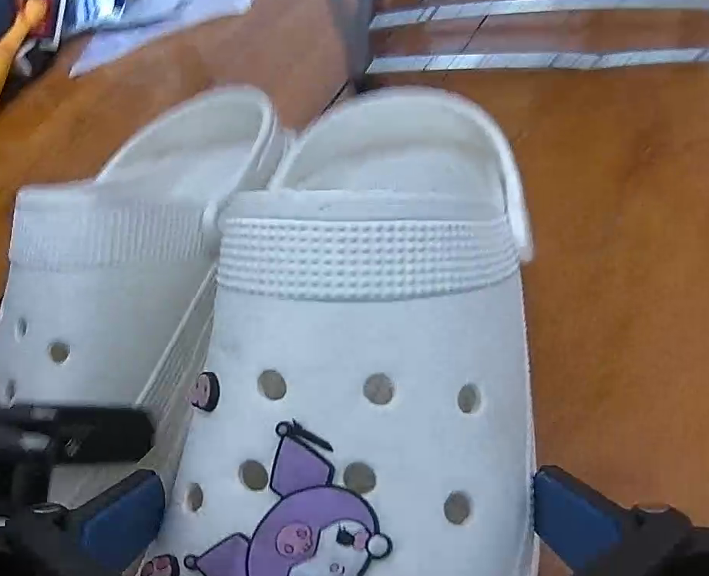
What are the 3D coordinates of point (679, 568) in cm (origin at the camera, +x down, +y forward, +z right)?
(4.2, 7.0, 5.0)

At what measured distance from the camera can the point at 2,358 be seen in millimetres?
159

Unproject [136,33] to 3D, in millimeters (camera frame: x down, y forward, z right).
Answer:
(-308, 603, -256)

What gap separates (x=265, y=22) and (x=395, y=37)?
6.39 inches

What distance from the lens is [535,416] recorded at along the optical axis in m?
0.225

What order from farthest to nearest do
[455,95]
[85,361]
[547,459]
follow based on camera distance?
[455,95] > [547,459] > [85,361]

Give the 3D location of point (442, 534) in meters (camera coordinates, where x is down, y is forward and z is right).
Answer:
(0.045, 0.097, 0.016)

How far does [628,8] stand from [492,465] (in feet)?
1.557

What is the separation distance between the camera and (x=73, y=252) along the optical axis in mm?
155

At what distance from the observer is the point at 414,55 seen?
1.342 feet

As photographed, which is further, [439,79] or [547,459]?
[439,79]

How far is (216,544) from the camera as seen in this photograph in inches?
3.82

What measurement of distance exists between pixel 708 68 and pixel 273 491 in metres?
0.433

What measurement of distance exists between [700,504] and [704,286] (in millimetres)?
111

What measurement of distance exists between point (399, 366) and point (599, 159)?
0.265 metres

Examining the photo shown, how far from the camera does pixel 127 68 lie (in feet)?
1.787

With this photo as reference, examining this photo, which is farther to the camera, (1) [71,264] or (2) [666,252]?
(2) [666,252]

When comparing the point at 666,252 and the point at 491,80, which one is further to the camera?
the point at 491,80

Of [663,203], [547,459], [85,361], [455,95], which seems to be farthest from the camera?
[455,95]

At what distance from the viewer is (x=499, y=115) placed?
35.6 centimetres

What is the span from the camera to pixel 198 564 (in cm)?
9.6

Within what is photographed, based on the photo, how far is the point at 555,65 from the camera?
1.232ft

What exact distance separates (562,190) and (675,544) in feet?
0.851
